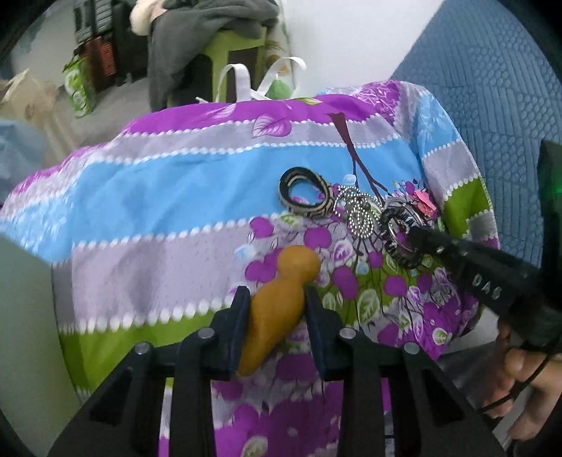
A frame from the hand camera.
the stiff wooden peg at x=278, y=299 depth (m)	0.11
3D dist the spot at x=109, y=284 to the spot at x=92, y=205 (m)	0.06
the spot at x=345, y=364 depth (from camera) (m)	0.06
the spot at x=377, y=258 depth value (m)	0.17
est. distance the spot at x=377, y=258 to the stiff wooden peg at x=278, y=299 (m)	0.11
the spot at x=345, y=364 to the spot at x=387, y=193 straight line (m)	0.20
the spot at x=109, y=284 z-depth (m)	0.10
Euclidean the spot at x=219, y=397–the spot at x=349, y=223 (m)	0.17
